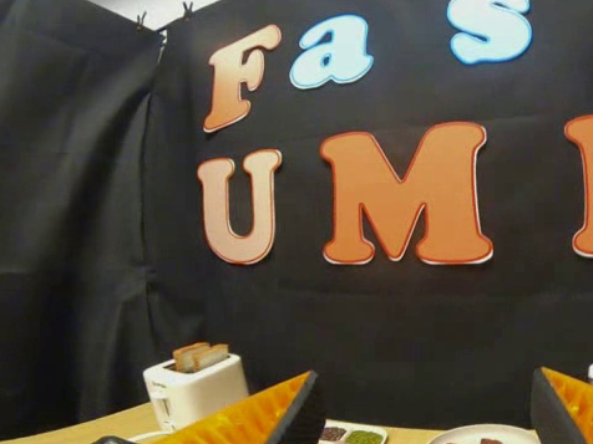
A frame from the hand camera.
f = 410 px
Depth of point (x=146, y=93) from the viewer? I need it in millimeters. 1303
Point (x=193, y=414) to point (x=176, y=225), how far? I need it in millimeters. 662
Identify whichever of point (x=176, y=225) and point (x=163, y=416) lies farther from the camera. point (x=176, y=225)
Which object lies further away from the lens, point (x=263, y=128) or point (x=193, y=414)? point (x=263, y=128)
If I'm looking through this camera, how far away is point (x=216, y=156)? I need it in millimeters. 1083
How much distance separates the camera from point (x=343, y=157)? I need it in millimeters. 833
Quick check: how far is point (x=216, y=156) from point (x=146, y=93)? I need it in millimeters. 492
